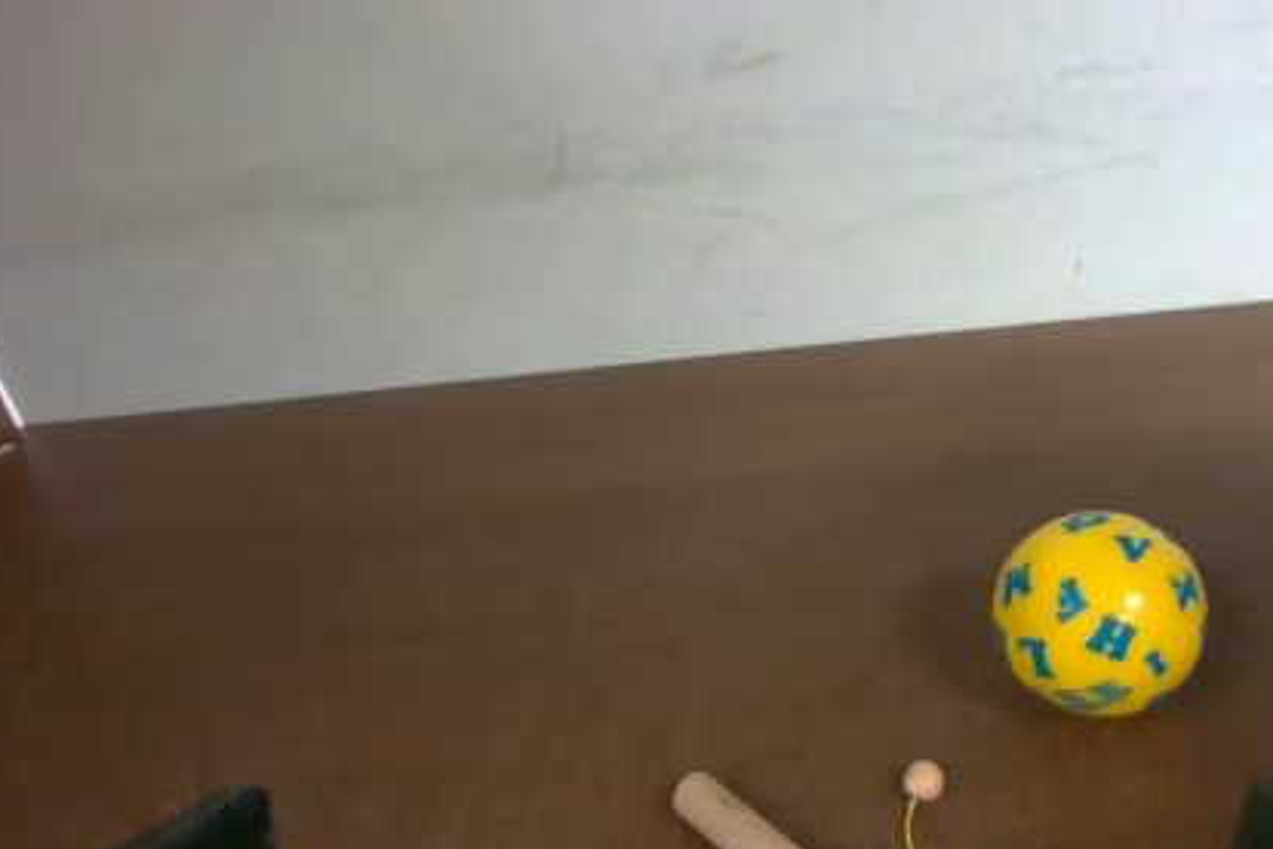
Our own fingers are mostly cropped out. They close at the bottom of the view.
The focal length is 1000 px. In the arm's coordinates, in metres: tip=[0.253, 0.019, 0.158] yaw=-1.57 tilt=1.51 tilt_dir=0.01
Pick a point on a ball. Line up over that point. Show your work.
Ball: pixel (1099, 613)
Spot straight below the gripper: below the picture
Gap right in the picture ≈ 0.088 m
Gap up in the picture ≈ 0.186 m
Picture right, in the arm's axes = (cos(yaw), sin(yaw)) = (cos(-1.57), sin(-1.57)) = (0.001, -1.000)
Picture up, in the arm's axes = (-sin(yaw), cos(yaw)) = (1.000, 0.001)
Move = gap right · picture right + gap up · picture up = 0.088 · (0.001, -1.000) + 0.186 · (1.000, 0.001) = (0.186, -0.088) m
Target = tip + move = (0.253, 0.019) + (0.186, -0.088) = (0.439, -0.069) m
Length of the move = √(0.186² + (-0.088)²) = 0.206 m
Lined up before moving (within 0.02 m)? 0.206 ≥ 0.02, so no
